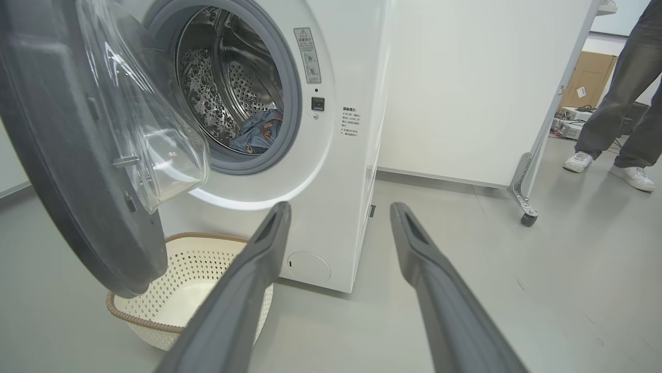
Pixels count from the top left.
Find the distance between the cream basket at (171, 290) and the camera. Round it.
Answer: approx. 62 centimeters
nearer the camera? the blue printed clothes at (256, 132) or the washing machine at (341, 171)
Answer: the washing machine
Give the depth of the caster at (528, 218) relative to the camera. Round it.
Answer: approx. 94 centimeters
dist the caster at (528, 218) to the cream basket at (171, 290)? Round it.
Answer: approx. 120 centimeters
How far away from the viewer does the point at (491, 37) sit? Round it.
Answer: approx. 82 centimeters
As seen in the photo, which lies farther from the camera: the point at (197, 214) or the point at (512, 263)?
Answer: the point at (512, 263)
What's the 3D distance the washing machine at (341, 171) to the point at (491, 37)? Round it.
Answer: approx. 80 centimeters
